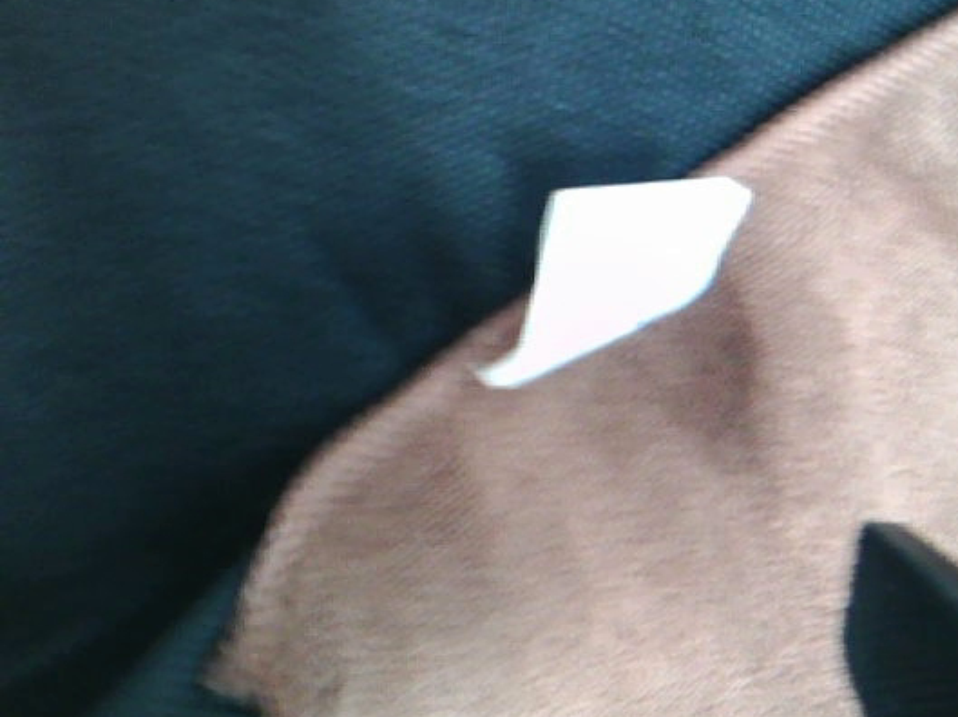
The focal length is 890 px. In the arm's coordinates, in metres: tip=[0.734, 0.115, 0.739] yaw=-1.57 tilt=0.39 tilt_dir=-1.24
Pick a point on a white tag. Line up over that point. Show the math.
White tag: at (625, 267)
Spot straight below the gripper: (533, 536)
Offset right in the image ~ 0.010 m
Offset up in the image ~ 0.043 m
Image right, in the arm's axes = (cos(yaw), sin(yaw)) = (cos(-1.57), sin(-1.57)) = (0.001, -1.000)
Image up, in the arm's axes = (-sin(yaw), cos(yaw)) = (1.000, 0.001)
Move = offset right * image right + offset up * image up = 0.010 * (0.001, -1.000) + 0.043 * (1.000, 0.001) = (0.043, -0.010) m
Target = tip + move = (0.734, 0.115) + (0.043, -0.010) = (0.777, 0.105) m
Length of the move = sqrt(0.043**2 + (-0.010)**2) = 0.044 m
Lined up to begin with (within 0.02 m)? 0.044 >= 0.02, so no
